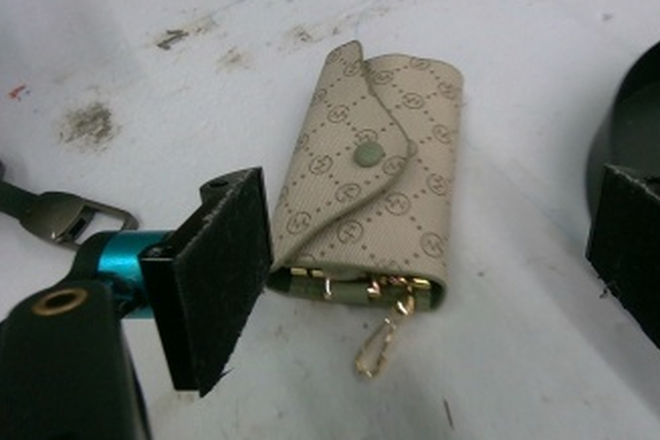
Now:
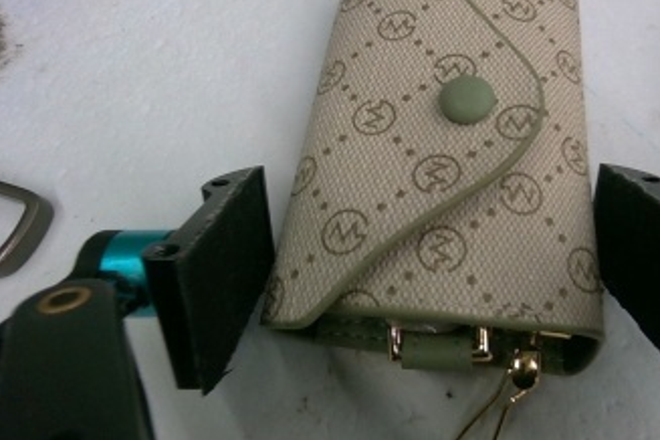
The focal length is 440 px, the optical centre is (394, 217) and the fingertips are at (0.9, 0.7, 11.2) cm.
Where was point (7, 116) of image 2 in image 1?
[112, 169]
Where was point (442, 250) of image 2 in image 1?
[350, 232]
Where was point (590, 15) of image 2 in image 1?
[479, 99]
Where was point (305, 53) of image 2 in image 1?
[293, 128]
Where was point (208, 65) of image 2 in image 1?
[233, 136]
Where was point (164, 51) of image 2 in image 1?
[206, 128]
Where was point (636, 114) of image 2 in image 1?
[500, 160]
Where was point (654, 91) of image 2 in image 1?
[514, 146]
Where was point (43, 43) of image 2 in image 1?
[133, 125]
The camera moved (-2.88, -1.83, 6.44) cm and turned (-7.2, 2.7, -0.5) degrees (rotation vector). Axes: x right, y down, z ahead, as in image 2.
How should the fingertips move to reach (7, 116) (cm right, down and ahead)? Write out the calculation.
In image 1: (112, 169)
Lens distortion: small
Corrected for the turn = (112, 169) rotated by (7.2, -2.7, 0.5) degrees = (76, 107)
Parallax in x = 76 − 7 = 69 px
Pixels from centre = 76 − 394 = -318 px
Depth = (focal length × move right − pixels from centre × move ahead) / parallax = (440 × (-2.88) − (-318) × 6.44) / 69 = (-1267.2 − (-2047.92)) / 69 = 780.72 / 69 = 11.3 cm
Right of the camera ≈ -10.1 cm
Down from the camera ≈ -2.6 cm
Offset = (right, down, depth) − fingertips = (-10.1, -2.6, 11.3) − (0.9, 0.7, 11.2) = (-11.0, -3.3, 0.1) cm
Would closing now pinch that exact spot? no
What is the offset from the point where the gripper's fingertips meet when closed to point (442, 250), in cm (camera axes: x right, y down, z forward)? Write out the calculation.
In image 1: (350, 232)
Lens distortion: small
Corrected for the turn = (350, 232) rotated by (7.2, -2.7, 0.5) degrees = (329, 176)
Parallax in x = 329 − 442 = -113 px
Pixels from centre = 329 − 394 = -65 px
Depth = (focal length × move right − pixels from centre × move ahead) / parallax = (440 × (-2.88) − (-65) × 6.44) / (-113) = (-1267.2 − (-418.6)) / (-113) = -848.6 / (-113) = 7.5 cm
Right of the camera = (x − centre x) × depth / focal length = (442 − 394) × 7.5 / 440 = 0.8 cm
Down from the camera = (y − centre y) × depth / focal length = (250 − 217) × 7.5 / 440 = 0.6 cm
Offset = (right, down, depth) − fingertips = (0.8, 0.6, 7.5) − (0.9, 0.7, 11.2) = (-0.1, -0.1, -3.7) cm
Would closing now pinch that exact spot? maybe
